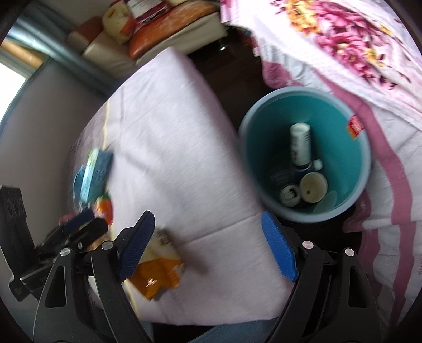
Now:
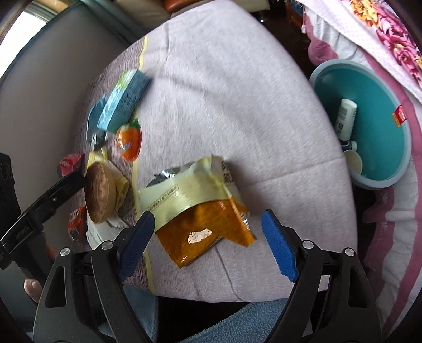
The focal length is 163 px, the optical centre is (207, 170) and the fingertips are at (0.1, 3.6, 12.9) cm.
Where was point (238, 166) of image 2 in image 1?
[170, 232]
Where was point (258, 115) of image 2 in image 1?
[181, 189]
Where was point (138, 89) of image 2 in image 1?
[104, 165]
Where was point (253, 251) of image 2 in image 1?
[192, 290]
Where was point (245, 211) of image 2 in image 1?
[178, 264]
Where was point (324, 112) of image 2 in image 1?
[237, 174]
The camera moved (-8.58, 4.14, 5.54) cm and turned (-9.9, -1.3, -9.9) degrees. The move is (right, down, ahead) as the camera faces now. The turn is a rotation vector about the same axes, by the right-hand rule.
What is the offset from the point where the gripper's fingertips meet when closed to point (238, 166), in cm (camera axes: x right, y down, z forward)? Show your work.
In image 1: (170, 232)
Lens distortion: small
Without the rotation = (170, 232) rotated by (9.9, 1.3, 9.9) degrees = (168, 195)
Parallax in x = 168 - 238 = -70 px
Pixels from centre = 168 - 207 = -39 px
Depth = (focal length * move right - pixels from centre * move ahead) / parallax = (163 * (-8.58) - (-39) * 5.54) / (-70) = (-1398.54 - (-216.06)) / (-70) = -1182.48 / (-70) = 16.9 cm
Right of the camera = (x - centre x) * depth / focal length = (238 - 207) * 16.9 / 163 = 3.2 cm
Down from the camera = (y - centre y) * depth / focal length = (166 - 170) * 16.9 / 163 = -0.4 cm
From the fingertips = (right, down, depth) - fingertips = (3.2, -0.4, 16.9) - (0.1, 3.6, 12.9) = (3.1, -4.0, 4.0) cm
Between the fingers? no
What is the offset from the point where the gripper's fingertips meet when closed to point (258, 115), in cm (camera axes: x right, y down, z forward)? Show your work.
In image 1: (181, 189)
Lens distortion: small
Without the rotation = (181, 189) rotated by (9.9, 1.3, 9.9) degrees = (184, 156)
Parallax in x = 184 - 258 = -74 px
Pixels from centre = 184 - 207 = -23 px
Depth = (focal length * move right - pixels from centre * move ahead) / parallax = (163 * (-8.58) - (-23) * 5.54) / (-74) = (-1398.54 - (-127.42)) / (-74) = -1271.12 / (-74) = 17.2 cm
Right of the camera ~ 5.7 cm
Down from the camera ~ -6.3 cm
From the fingertips = (right, down, depth) - fingertips = (5.7, -6.3, 17.2) - (0.1, 3.6, 12.9) = (5.6, -9.9, 4.3) cm
Between the fingers? no
